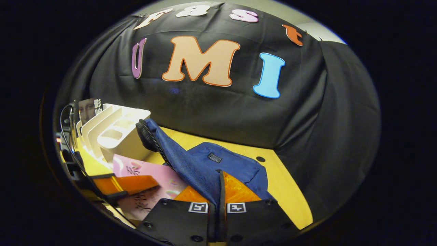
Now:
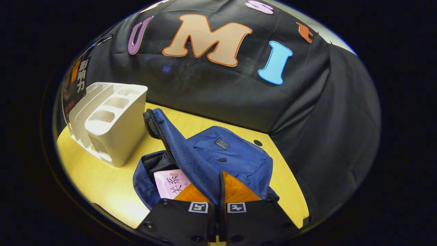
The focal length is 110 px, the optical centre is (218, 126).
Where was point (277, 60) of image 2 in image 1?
[270, 72]
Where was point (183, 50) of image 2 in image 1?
[180, 75]
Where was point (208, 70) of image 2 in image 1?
[205, 92]
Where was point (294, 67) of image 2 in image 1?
[289, 77]
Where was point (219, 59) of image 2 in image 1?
[214, 80]
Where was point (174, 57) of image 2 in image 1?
[173, 82]
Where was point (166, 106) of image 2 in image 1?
[171, 129]
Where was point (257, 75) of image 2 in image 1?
[253, 92]
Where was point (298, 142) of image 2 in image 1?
[306, 154]
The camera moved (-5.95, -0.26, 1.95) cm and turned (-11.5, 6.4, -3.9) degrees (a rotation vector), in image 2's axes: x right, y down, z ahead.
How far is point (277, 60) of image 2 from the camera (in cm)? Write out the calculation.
Match in image 1: (270, 72)
Lens distortion: too large to triangulate
Depth by eye ≈ 43.3 cm
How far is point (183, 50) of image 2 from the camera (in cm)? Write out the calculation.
Match in image 1: (180, 75)
Lens distortion: too large to triangulate
Depth by eye ≈ 38.7 cm
